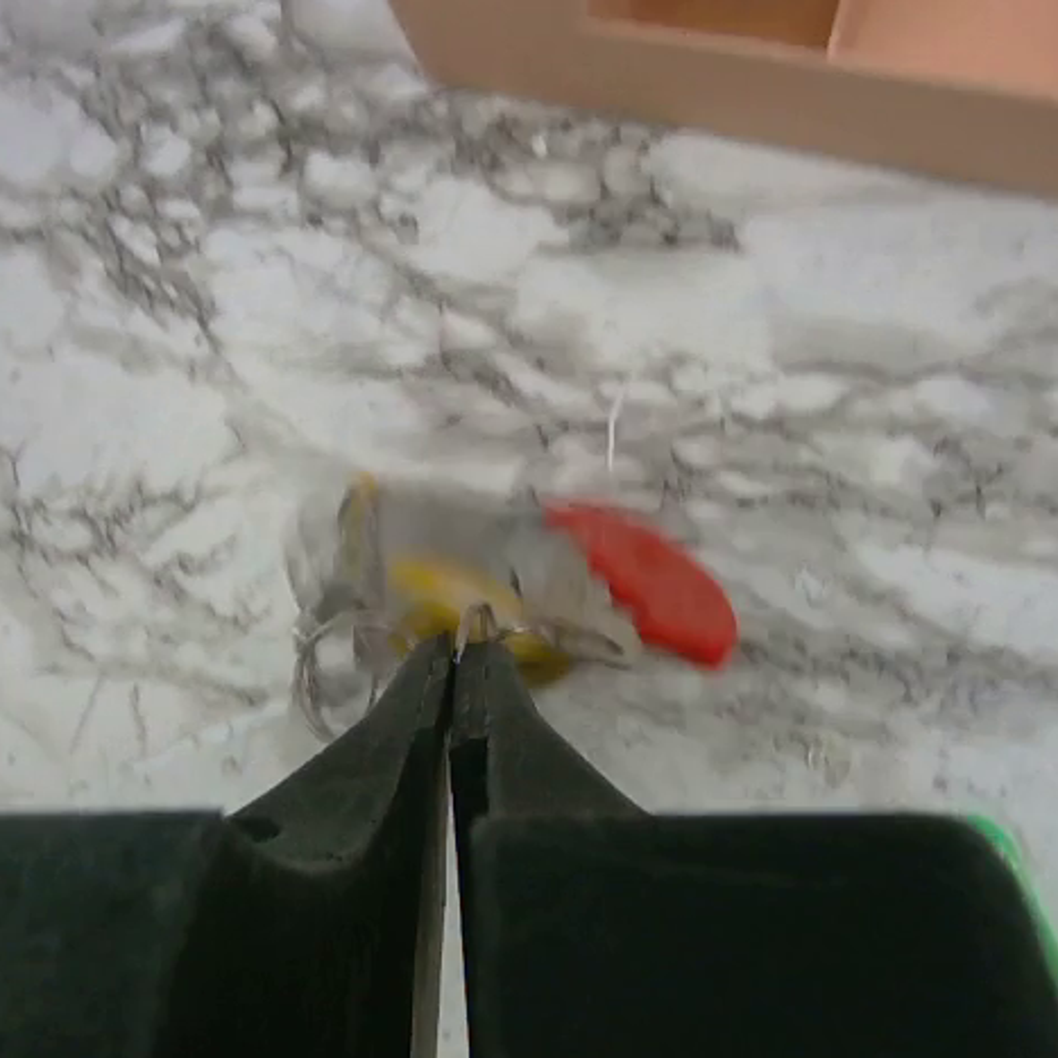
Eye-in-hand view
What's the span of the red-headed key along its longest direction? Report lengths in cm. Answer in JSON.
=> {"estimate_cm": 6.8}
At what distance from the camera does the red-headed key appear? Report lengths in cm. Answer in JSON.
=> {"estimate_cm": 26.0}
